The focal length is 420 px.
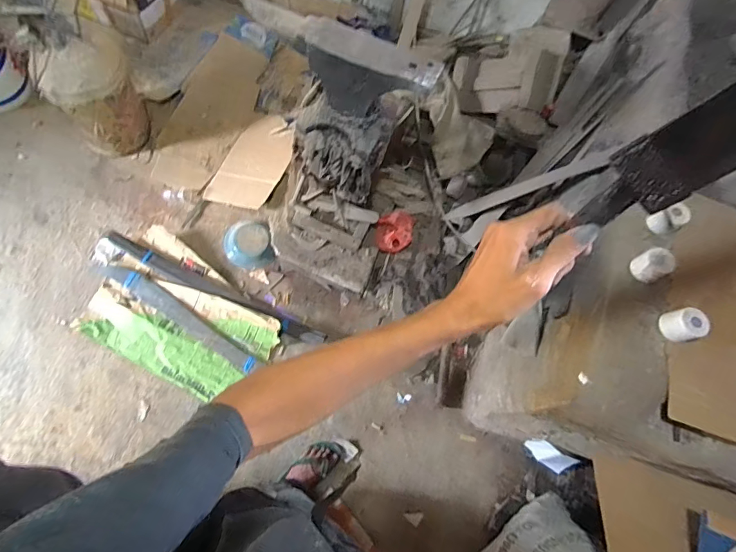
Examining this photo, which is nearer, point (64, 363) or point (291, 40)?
point (291, 40)

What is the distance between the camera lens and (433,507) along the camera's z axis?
142.2 cm

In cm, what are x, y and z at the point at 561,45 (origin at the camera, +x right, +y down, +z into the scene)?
(69.8, -84.2, 160.9)

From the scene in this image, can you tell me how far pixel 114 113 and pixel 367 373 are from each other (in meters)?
1.637

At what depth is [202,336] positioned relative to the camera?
1.496 metres

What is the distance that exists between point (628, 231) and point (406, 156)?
3.090 feet

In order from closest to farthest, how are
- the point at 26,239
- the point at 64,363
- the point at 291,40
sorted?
the point at 291,40
the point at 64,363
the point at 26,239

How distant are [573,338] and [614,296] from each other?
0.453ft

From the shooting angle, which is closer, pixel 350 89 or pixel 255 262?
pixel 350 89

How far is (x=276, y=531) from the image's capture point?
47.1 centimetres

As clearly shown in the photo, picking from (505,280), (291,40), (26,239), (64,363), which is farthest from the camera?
(26,239)

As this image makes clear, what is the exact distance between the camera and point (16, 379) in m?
1.361

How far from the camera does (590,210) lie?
1.119 feet

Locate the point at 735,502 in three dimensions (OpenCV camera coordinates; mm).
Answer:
(855, 532, 1074)

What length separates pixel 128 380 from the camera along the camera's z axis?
4.678 feet

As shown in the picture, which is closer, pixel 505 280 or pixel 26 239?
pixel 505 280

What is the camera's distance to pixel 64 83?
1.411m

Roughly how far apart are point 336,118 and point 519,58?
88.8 cm

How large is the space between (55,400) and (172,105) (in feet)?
4.288

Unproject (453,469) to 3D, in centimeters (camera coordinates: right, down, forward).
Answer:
(29.3, 67.8, 150.4)

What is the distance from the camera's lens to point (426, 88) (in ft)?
3.273

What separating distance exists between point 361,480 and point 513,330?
0.724 meters

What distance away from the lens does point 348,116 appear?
1.166 m
